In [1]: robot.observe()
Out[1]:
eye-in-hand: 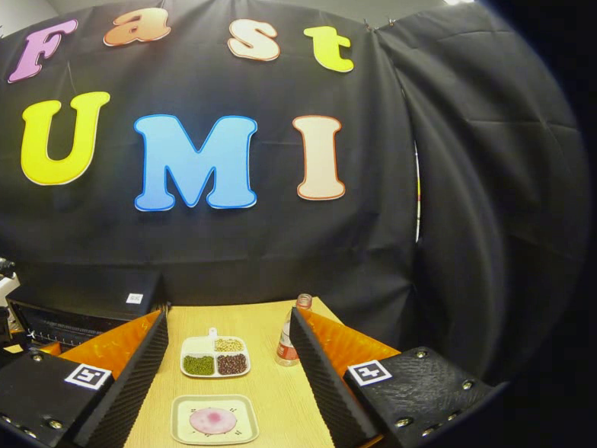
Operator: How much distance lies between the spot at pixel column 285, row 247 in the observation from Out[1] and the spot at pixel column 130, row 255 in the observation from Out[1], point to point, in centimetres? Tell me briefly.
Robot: Straight line: 46cm.
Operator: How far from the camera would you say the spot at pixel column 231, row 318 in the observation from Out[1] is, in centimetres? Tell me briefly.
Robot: 66cm or so.
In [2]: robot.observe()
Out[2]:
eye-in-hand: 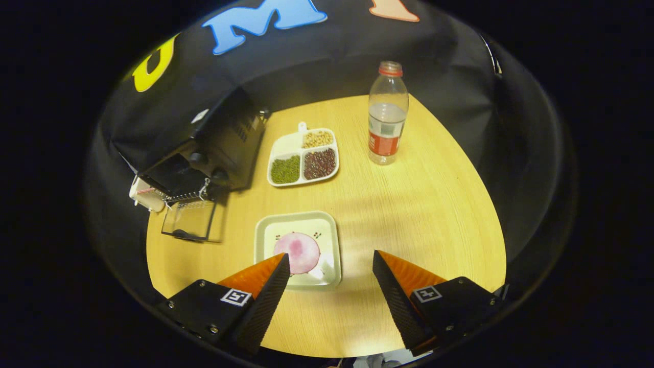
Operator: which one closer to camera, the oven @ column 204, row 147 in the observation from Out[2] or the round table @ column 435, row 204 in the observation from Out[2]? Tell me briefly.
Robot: Going with the oven.
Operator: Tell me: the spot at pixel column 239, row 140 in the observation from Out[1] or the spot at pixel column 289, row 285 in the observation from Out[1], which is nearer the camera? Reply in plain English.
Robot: The spot at pixel column 239, row 140 in the observation from Out[1], by the look of it.
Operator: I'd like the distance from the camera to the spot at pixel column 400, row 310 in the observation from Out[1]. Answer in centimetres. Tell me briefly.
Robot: 96cm from the camera.
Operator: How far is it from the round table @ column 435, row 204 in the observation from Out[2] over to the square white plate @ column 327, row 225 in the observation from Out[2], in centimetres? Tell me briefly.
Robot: Best guess: 20cm.
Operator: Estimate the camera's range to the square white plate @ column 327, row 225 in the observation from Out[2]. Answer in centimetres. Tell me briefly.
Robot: Somewhere near 27cm.
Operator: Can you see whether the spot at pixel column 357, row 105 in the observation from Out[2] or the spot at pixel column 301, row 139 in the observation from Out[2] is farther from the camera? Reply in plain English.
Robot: The spot at pixel column 357, row 105 in the observation from Out[2], by depth.
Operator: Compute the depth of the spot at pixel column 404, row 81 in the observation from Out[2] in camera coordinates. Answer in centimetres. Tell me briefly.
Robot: Maybe 38cm.
